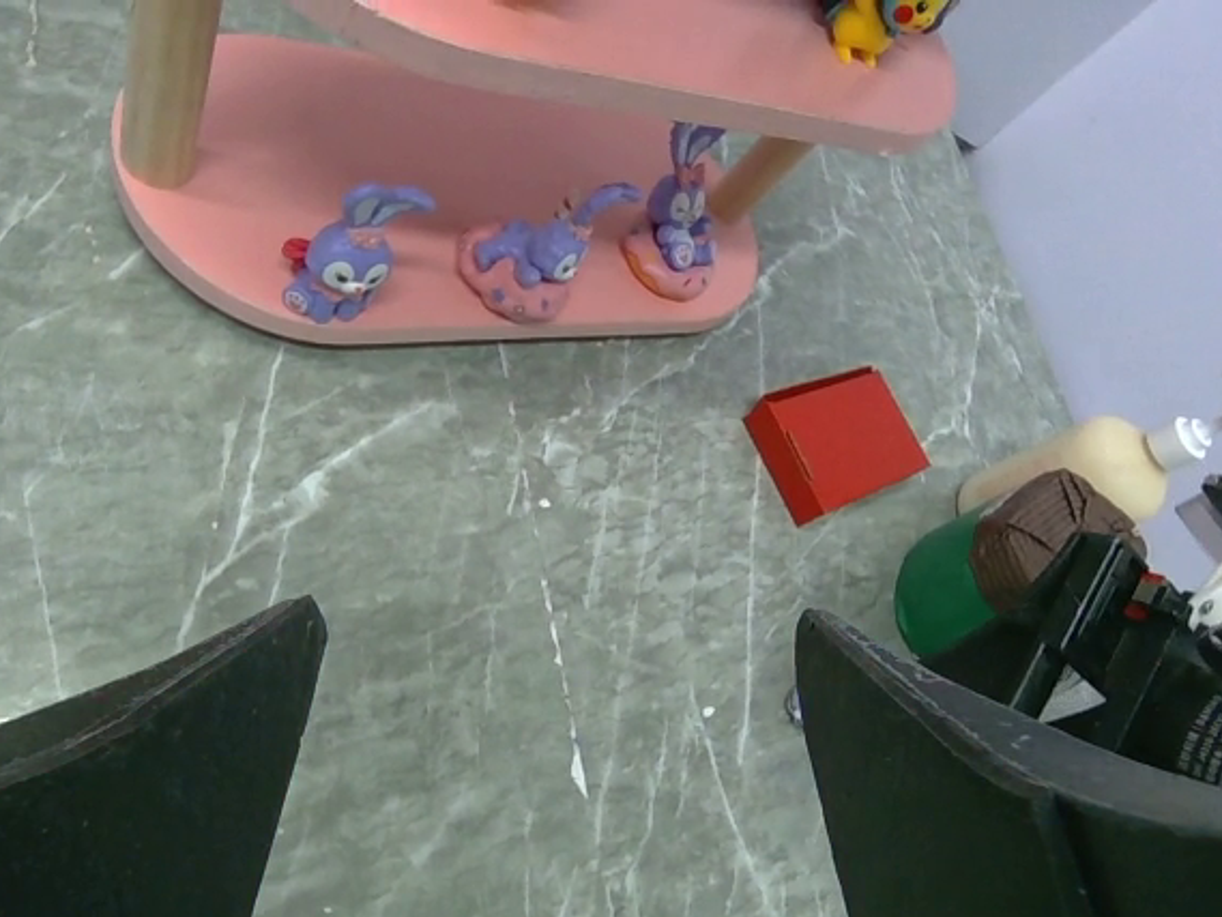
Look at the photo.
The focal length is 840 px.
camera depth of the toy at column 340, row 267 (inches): 14.0
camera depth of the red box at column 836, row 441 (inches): 21.8
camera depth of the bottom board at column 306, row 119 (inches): 17.0
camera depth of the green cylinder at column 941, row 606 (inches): 20.6
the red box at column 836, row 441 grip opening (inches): 3.3
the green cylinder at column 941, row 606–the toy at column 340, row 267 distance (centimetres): 40.0
